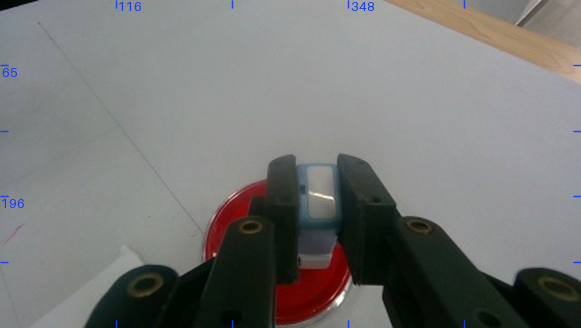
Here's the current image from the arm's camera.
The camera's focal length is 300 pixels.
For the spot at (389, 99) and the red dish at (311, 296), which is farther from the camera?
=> the spot at (389, 99)
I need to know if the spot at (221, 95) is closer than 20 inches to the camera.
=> yep
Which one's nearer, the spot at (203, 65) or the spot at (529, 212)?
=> the spot at (529, 212)
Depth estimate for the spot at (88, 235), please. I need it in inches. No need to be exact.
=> 7 inches
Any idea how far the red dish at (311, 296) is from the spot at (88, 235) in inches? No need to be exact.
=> 5 inches
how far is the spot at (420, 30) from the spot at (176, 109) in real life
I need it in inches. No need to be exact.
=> 10 inches
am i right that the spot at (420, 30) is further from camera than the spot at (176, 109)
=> yep
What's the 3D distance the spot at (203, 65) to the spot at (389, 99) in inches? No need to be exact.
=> 6 inches
